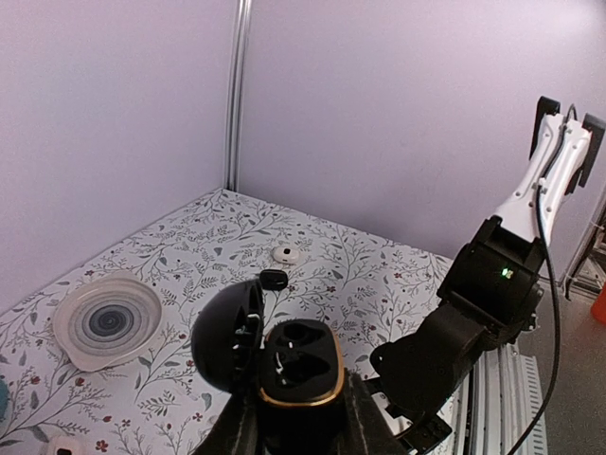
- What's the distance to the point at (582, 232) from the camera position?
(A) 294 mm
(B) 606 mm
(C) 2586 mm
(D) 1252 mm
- B
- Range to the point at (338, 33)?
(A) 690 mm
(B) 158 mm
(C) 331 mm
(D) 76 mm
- A
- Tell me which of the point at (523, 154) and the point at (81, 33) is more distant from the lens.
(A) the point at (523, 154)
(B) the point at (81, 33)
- A
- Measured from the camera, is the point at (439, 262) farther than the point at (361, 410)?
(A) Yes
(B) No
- A
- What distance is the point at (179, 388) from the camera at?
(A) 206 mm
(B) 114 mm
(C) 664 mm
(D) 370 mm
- D
